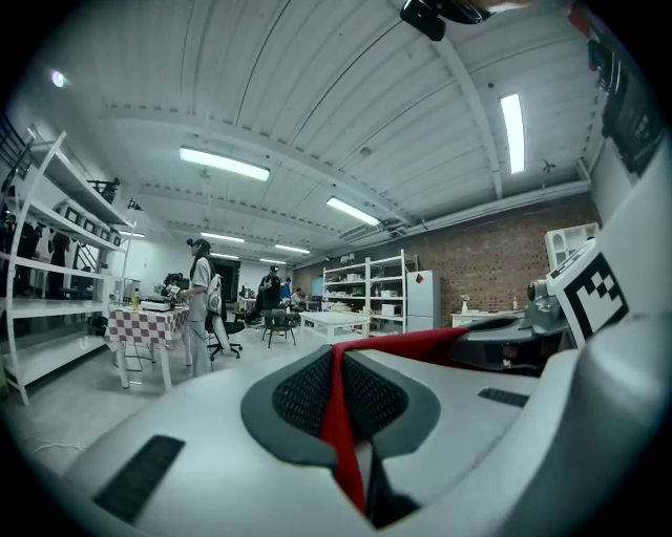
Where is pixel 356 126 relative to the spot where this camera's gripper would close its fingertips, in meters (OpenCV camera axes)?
(0.257, -1.814, 1.471)

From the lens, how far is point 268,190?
9.468ft

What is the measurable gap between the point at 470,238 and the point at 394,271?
204.9 cm

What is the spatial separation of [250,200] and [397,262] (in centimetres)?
386.2

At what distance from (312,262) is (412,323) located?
4462 millimetres

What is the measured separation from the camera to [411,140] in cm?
167.8

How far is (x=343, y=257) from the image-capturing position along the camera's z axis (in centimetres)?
517.0

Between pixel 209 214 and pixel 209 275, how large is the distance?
10.529 feet

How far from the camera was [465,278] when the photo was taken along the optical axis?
2752 mm

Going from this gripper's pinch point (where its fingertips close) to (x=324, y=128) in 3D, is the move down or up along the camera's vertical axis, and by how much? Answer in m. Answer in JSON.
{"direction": "up", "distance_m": 1.814}

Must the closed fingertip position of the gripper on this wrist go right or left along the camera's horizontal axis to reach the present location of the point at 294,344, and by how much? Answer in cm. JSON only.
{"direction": "left", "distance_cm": 91.6}

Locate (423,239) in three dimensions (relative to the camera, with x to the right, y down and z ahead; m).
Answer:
(2.210, -0.675, 3.618)

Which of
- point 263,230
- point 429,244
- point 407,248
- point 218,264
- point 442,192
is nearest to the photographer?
point 442,192

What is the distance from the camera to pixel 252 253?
562.3cm

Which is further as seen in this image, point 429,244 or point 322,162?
point 429,244

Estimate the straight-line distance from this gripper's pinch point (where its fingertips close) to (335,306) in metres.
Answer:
5.113

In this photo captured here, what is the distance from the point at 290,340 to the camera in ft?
11.564

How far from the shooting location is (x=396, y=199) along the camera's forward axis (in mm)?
3138

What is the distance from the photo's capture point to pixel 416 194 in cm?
287.9

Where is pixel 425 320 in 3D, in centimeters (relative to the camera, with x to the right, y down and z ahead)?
(180.3, 107.8, 280.6)

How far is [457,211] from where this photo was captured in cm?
324.8

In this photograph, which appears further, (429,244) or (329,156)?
(429,244)

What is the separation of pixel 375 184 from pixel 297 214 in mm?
2125

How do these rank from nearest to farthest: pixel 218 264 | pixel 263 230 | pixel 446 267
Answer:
pixel 446 267, pixel 263 230, pixel 218 264

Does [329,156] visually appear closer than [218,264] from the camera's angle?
Yes

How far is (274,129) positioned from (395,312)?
3.971 meters

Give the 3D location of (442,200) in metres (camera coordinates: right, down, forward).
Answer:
(2.369, -1.456, 2.947)
